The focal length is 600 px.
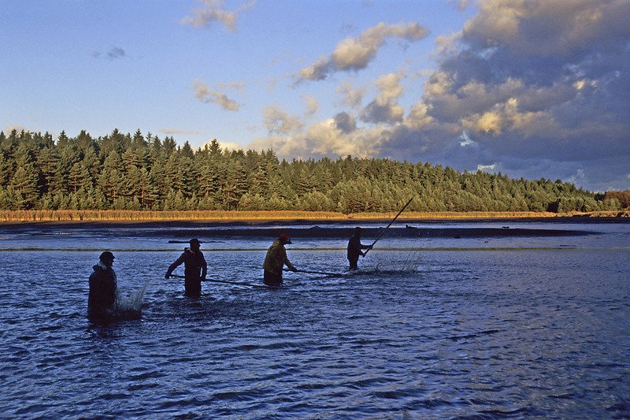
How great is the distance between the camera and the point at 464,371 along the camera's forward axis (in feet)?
36.7

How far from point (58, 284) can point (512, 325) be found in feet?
58.4

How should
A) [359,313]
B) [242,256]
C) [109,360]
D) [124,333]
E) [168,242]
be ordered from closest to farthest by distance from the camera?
[109,360]
[124,333]
[359,313]
[242,256]
[168,242]

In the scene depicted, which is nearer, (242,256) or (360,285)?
(360,285)

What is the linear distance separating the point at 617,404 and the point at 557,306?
10070mm

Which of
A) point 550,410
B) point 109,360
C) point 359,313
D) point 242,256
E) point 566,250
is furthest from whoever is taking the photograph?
point 566,250

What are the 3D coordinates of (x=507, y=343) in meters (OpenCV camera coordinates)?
(4.30, 2.99, 13.52)

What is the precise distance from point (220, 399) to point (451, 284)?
55.7ft

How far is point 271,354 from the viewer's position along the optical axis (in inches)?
493

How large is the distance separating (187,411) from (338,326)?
23.0 feet

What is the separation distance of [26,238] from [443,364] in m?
61.2

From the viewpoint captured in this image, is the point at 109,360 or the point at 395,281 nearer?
the point at 109,360

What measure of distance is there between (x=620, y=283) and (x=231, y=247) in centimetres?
3226

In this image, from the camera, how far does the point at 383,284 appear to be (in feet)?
82.9

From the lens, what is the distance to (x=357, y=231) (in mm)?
26359

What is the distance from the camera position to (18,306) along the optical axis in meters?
18.6

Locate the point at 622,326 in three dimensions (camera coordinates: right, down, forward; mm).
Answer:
(7886, 2989, 15508)

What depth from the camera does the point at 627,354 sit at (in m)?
12.5

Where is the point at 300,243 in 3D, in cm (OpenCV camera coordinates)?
(-139, 324, 5788)

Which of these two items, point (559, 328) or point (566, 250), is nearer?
point (559, 328)

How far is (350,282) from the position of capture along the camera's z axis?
25781 mm

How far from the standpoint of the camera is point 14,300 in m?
19.8

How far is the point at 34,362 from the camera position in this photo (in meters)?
11.8
